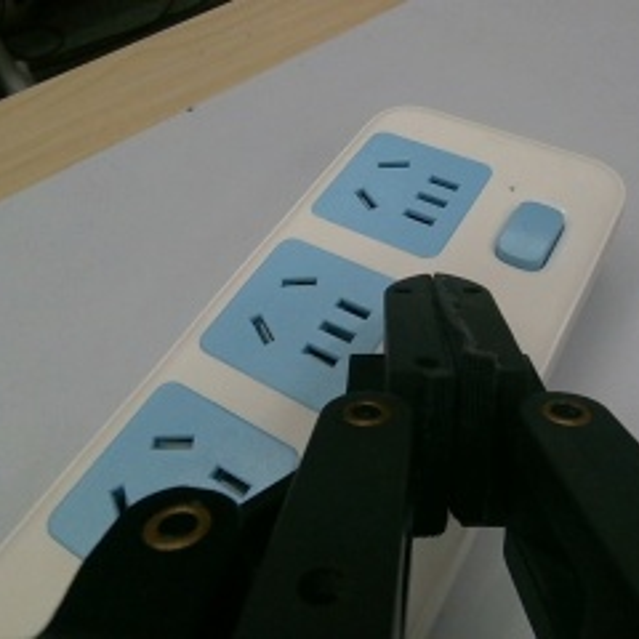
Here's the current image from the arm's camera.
Operator: If a hook dragged the power strip at pixel 443,195 horizontally until it lined up with the picture's centre, would it move left or right?
Robot: left
Operator: In a right-to-left scan of the image, is the power strip at pixel 443,195 met after or before the midpoint?
Robot: before
